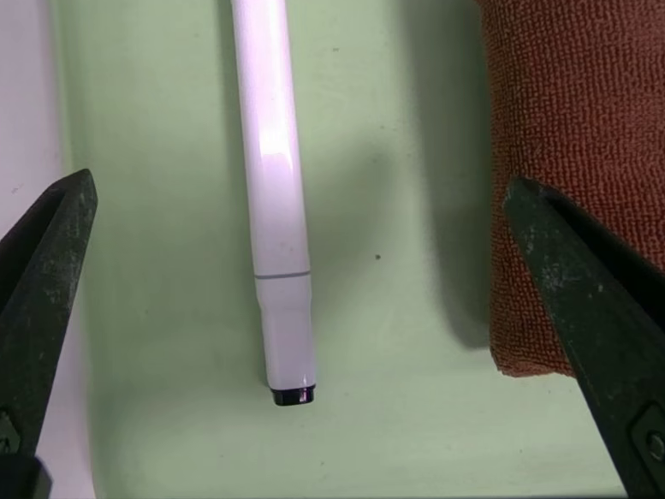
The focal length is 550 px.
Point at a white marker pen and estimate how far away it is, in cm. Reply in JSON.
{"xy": [270, 152], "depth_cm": 15.2}
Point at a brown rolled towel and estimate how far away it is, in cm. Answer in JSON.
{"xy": [634, 109], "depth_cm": 12.0}
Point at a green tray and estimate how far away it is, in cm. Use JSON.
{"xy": [155, 323], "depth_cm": 16.4}
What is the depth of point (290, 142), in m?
0.153
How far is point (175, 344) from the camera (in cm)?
16.4
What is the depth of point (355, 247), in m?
0.166
